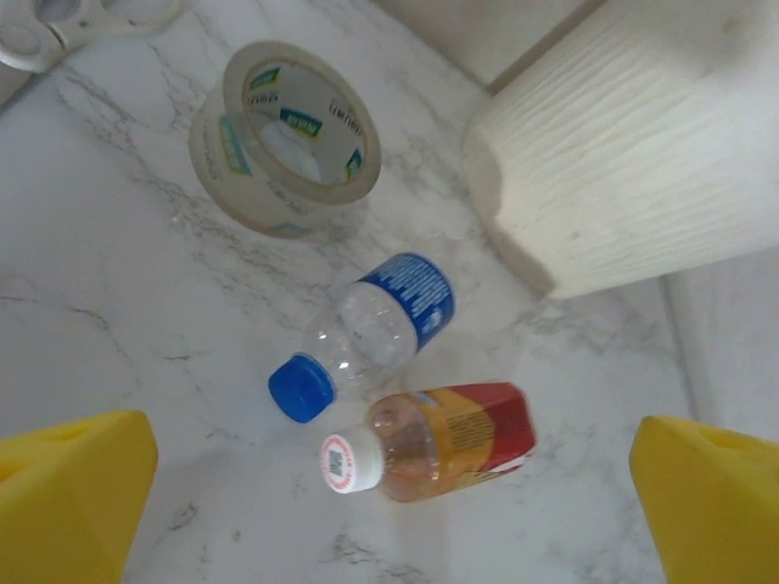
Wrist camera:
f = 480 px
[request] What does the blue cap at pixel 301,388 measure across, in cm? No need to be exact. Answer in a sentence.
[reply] The blue cap at pixel 301,388 is roughly 3 cm across.
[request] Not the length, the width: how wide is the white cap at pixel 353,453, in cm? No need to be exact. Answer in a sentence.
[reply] The real-world width of the white cap at pixel 353,453 is close to 3 cm.
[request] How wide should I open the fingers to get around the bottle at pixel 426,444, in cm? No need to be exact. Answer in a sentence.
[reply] From the image, the width of the bottle at pixel 426,444 is estimated at 5 cm.
